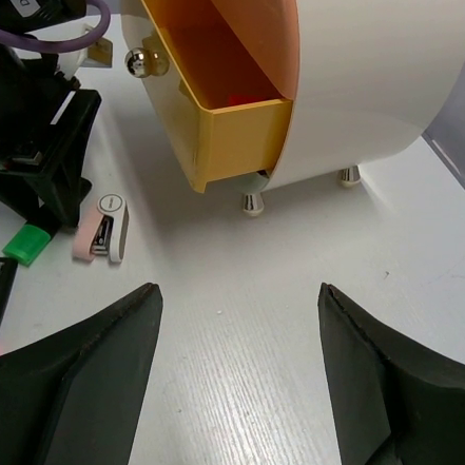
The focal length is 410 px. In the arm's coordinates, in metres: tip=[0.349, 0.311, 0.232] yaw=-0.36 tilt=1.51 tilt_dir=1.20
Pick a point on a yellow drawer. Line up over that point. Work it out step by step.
Yellow drawer: pixel (225, 134)
Where the gripper would land: (201, 425)
Gap right in the picture: about -0.007 m, ignoring height (the point only appears right of the landing spot because of the viewpoint)
Gap up in the picture: about 0.152 m
Picture right, in the arm's axes = (cos(yaw), sin(yaw)) = (cos(-0.36), sin(-0.36)) = (0.936, -0.352)
Picture up, in the arm's axes = (-sin(yaw), cos(yaw)) = (0.352, 0.936)
Move = gap right * picture right + gap up * picture up = -0.007 * (0.936, -0.352) + 0.152 * (0.352, 0.936) = (0.047, 0.145) m
New position = tip + move = (0.349, 0.311) + (0.047, 0.145) = (0.396, 0.456) m
Distance to move = sqrt(0.047^2 + 0.145^2) = 0.152 m
Lined up already (within 0.02 m)? 0.152 >= 0.02, so no
